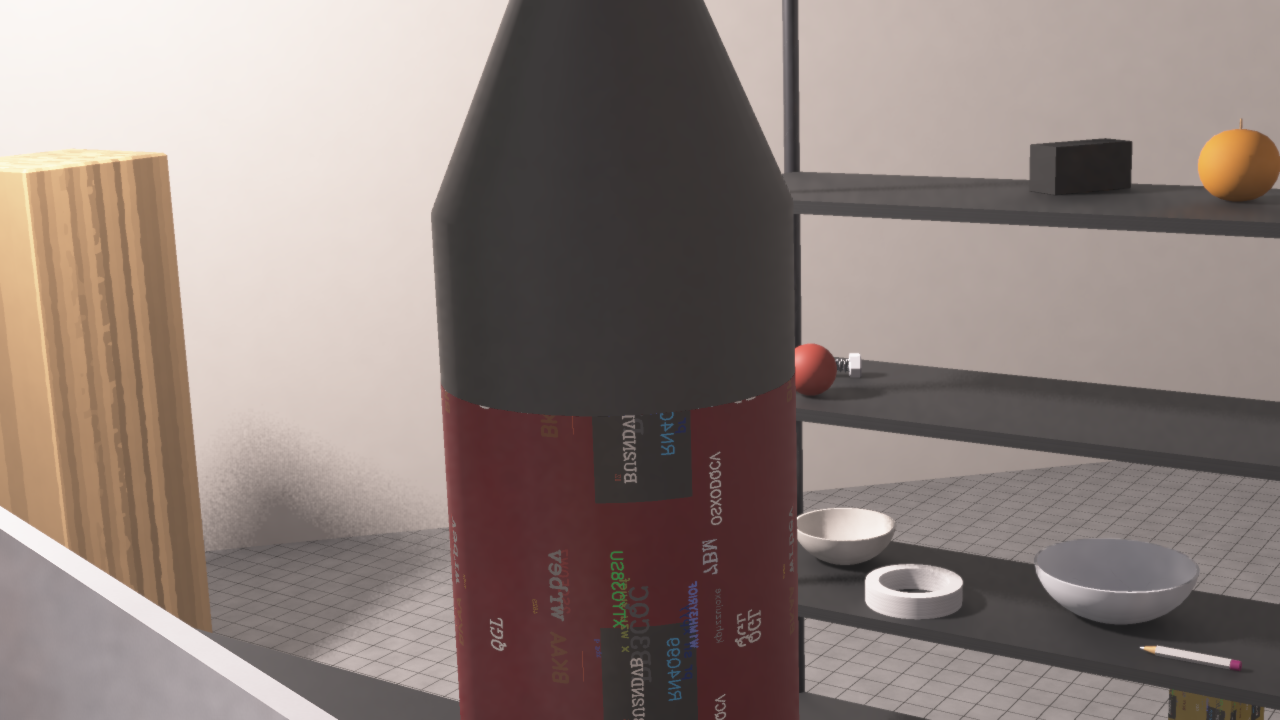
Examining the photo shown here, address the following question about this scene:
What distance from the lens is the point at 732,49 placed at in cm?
344.8

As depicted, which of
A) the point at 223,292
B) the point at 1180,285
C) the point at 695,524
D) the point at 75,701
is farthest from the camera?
the point at 1180,285

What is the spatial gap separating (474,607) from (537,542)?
1.05 inches

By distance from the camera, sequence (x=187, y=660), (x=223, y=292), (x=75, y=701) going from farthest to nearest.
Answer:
1. (x=223, y=292)
2. (x=75, y=701)
3. (x=187, y=660)

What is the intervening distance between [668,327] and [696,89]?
47 millimetres

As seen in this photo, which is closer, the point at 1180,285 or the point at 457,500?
the point at 457,500

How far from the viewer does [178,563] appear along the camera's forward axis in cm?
248.0

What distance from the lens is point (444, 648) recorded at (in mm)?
2878

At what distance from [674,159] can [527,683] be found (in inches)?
4.34

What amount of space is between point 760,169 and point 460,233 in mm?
61

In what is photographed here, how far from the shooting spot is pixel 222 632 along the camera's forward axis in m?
2.983

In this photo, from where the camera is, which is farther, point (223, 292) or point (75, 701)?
point (223, 292)

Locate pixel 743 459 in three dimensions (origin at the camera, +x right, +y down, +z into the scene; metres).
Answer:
(0.021, 0.020, 0.328)

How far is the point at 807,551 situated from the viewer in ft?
6.426

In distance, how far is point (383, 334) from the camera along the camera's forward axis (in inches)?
134.36

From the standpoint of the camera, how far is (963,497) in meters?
3.620

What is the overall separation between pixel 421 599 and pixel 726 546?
2.849 metres

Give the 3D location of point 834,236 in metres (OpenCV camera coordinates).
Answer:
(0.424, -0.270, 3.585)

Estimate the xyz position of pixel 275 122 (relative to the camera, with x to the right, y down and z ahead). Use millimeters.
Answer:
(-727, -474, 3276)

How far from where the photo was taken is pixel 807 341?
11.886 ft

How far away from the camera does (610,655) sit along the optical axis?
0.327m

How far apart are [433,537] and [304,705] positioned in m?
3.132
